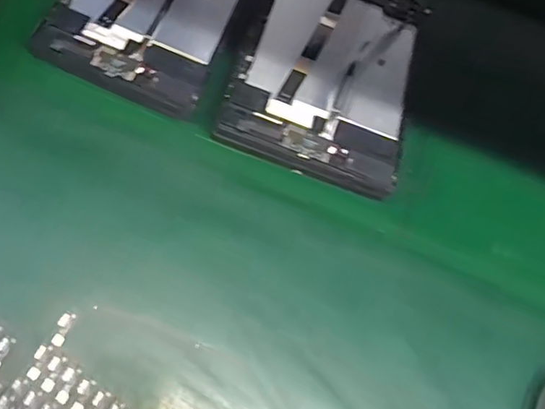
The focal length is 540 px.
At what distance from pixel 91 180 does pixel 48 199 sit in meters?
0.043

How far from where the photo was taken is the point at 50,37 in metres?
0.412

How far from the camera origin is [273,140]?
44.6 cm

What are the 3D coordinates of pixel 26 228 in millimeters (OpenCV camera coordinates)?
(-217, 22, 449)

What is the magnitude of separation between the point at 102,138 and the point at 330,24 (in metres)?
0.234

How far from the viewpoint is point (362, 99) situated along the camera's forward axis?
47.6cm

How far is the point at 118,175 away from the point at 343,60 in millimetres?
228

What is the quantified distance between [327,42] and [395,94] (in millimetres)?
73

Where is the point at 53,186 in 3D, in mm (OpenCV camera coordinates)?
(-197, -16, 458)

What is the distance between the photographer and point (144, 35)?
43.8cm

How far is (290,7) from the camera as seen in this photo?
0.494m

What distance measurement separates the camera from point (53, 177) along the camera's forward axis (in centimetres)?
45.5

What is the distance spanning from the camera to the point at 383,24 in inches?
20.34

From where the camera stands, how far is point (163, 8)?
45.3 cm

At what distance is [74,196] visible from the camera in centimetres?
47.2

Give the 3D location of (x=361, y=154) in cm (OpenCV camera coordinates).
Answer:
(6.7, -4.4, 46.2)
